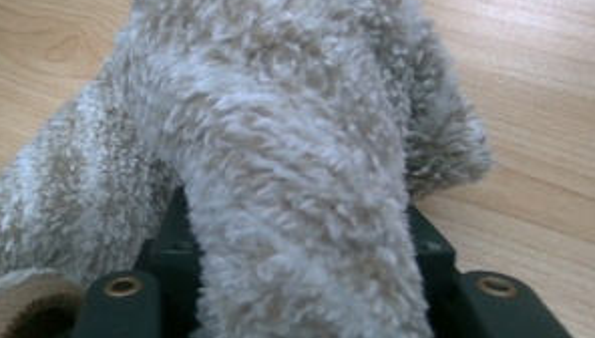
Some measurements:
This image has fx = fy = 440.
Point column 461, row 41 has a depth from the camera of 157 mm.
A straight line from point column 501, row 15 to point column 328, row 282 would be 135 mm long.
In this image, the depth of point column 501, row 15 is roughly 161 mm.
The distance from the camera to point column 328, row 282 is 65 mm.
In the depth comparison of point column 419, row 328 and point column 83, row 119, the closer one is point column 419, row 328.
